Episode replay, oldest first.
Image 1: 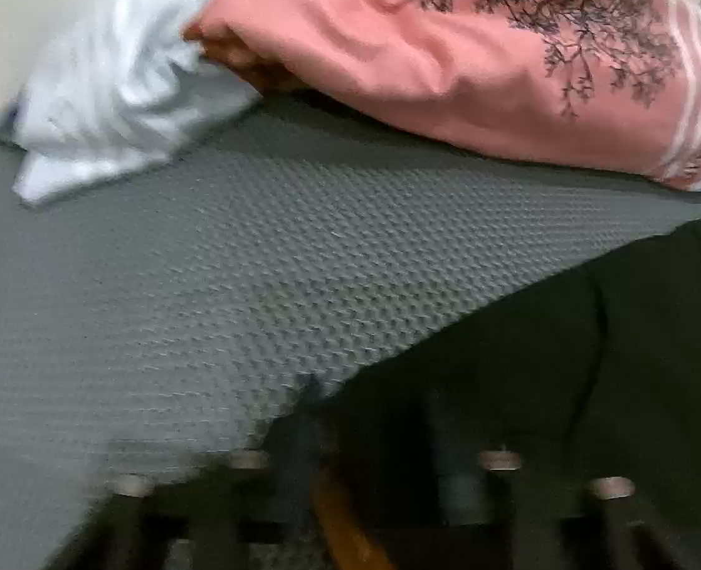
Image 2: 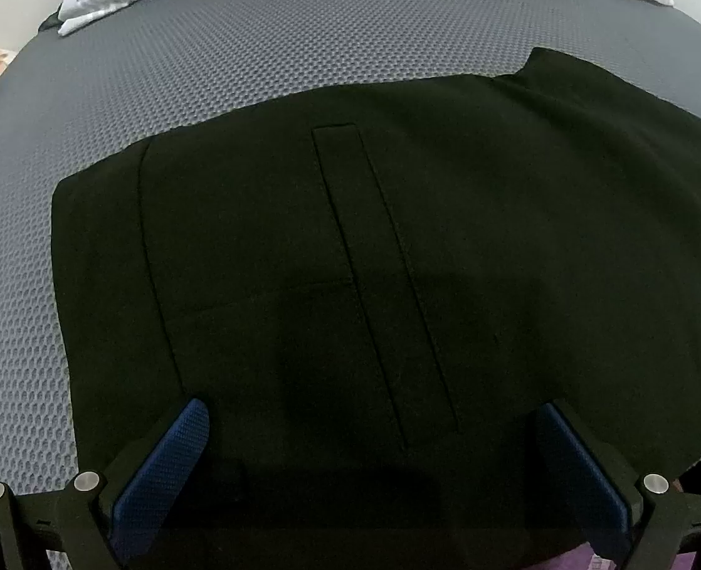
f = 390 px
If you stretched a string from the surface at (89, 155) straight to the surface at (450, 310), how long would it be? 21.9 cm
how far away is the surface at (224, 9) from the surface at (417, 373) 33.6 cm
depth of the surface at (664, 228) 13.7 cm
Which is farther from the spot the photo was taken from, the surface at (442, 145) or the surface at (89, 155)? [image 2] the surface at (89, 155)
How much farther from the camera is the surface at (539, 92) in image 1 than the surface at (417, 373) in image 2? 4.4 cm
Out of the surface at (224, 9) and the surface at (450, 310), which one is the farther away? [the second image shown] the surface at (224, 9)
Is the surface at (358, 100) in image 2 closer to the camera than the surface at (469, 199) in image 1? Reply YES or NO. YES
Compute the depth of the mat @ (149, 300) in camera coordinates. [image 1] 14.1 cm
